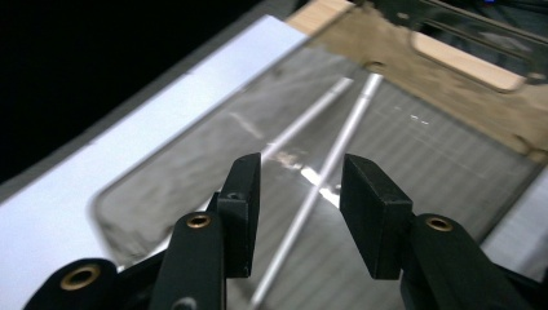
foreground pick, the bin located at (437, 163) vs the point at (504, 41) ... the point at (504, 41)
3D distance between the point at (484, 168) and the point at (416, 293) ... 0.20 m
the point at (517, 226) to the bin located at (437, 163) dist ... 0.06 m
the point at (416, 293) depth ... 0.06 m
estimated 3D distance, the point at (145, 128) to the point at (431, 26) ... 0.28 m
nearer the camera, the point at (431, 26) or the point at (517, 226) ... the point at (517, 226)
